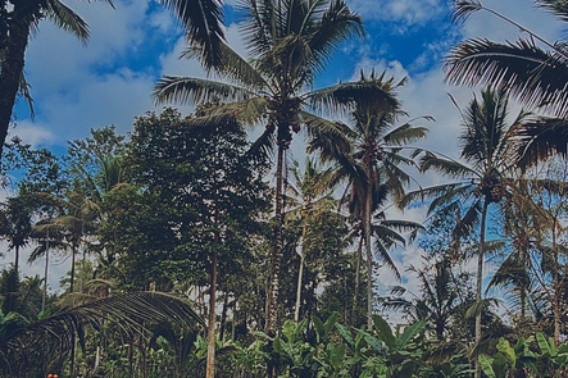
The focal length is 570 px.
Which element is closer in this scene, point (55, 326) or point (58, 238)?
point (55, 326)

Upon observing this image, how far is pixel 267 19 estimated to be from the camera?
17.8 metres

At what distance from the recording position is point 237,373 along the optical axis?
19.5m

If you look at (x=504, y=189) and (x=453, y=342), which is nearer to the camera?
(x=453, y=342)

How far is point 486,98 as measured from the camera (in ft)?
59.6

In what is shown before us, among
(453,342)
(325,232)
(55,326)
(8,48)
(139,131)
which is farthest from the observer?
(325,232)

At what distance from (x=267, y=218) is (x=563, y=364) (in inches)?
469

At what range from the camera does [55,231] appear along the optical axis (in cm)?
3008

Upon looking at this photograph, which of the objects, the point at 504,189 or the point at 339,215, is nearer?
the point at 504,189

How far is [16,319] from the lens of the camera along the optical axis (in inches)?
702

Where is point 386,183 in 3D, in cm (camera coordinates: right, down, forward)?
(447, -23, 2448)

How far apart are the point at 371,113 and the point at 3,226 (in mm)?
23685

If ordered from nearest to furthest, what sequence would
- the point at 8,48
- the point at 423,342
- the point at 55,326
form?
the point at 55,326 < the point at 8,48 < the point at 423,342

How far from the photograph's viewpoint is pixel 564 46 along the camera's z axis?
9.10 m

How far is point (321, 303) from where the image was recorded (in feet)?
100

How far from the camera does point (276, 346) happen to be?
49.2ft

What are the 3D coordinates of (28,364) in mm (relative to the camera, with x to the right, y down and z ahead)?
(-2631, 1813, 6023)

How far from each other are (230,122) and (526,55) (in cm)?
1056

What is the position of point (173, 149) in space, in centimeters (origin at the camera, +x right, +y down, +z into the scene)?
(-359, -131, 1868)

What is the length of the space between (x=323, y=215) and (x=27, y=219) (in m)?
17.9

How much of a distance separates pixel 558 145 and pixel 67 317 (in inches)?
363

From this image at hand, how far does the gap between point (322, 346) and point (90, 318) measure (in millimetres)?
10227

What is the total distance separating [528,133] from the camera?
10.8 meters
